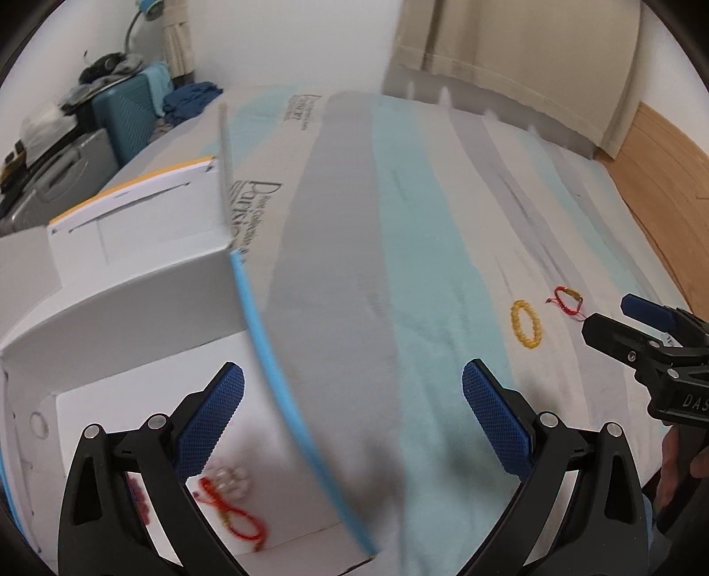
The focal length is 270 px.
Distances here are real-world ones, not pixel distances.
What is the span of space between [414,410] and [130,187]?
1.621ft

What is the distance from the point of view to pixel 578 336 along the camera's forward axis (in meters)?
0.324

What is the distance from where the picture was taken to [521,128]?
934 mm

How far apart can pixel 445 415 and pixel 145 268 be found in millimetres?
310

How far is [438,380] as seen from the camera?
273mm

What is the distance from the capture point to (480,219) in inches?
18.88

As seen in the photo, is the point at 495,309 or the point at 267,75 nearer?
the point at 495,309

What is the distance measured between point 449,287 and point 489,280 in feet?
0.251

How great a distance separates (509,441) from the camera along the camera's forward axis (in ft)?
0.216

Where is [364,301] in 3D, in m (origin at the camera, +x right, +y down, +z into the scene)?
(0.015, 0.012, 0.326)

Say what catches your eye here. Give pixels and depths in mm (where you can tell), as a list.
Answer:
- red cord bracelet (572, 293)
- open white box (133, 301): 176 mm
- yellow bead bracelet (515, 319)
- white bead bracelet (228, 481)
- curtain (510, 58)

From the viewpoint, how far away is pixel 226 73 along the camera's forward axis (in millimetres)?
766

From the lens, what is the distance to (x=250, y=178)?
485 mm

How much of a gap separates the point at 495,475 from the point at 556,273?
1.267 feet

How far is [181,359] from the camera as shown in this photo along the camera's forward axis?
248 millimetres

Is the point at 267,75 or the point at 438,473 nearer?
the point at 438,473

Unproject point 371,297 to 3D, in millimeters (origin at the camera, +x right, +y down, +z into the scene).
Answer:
(23, 8, 331)

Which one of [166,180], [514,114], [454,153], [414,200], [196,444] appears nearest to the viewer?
[196,444]
